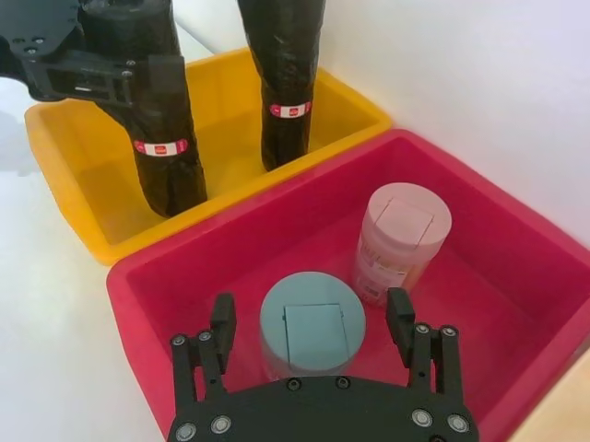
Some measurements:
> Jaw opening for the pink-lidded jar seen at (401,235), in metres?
~0.044 m
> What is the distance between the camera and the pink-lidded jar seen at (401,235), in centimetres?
~20.1 cm
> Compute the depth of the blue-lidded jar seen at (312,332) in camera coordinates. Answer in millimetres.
~160 mm
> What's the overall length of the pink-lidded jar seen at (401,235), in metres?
~0.085 m
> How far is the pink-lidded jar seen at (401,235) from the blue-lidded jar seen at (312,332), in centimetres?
~7.7 cm
